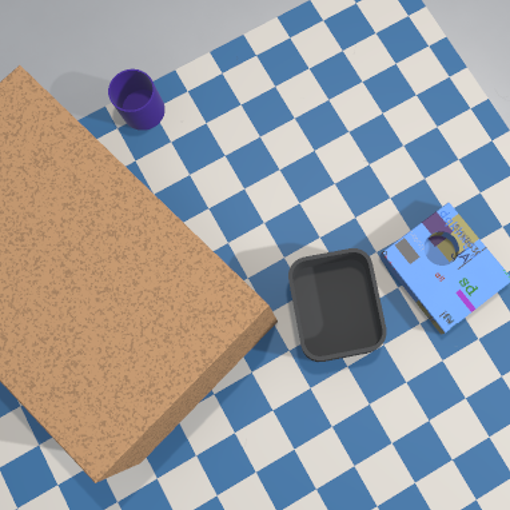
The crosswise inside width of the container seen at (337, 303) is 4.9 centimeters.
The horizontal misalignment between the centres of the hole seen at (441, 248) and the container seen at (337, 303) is 8.0 centimeters.
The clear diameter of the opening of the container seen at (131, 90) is 2.9 centimeters.
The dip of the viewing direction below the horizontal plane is 77°.
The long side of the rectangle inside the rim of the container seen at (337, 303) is 6.1 centimeters.
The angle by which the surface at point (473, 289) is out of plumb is 90°.
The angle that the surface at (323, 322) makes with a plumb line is 90°.
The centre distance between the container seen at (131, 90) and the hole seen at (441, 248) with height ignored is 23.1 centimeters.
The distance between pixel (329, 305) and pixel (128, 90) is 20.7 centimeters.
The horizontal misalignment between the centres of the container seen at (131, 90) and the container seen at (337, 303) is 19.7 centimeters.
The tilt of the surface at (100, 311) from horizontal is 0°.
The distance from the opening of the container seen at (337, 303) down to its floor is 2.4 centimeters.
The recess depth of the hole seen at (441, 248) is 1.2 centimeters.
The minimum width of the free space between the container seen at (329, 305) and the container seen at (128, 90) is 14.4 centimeters.
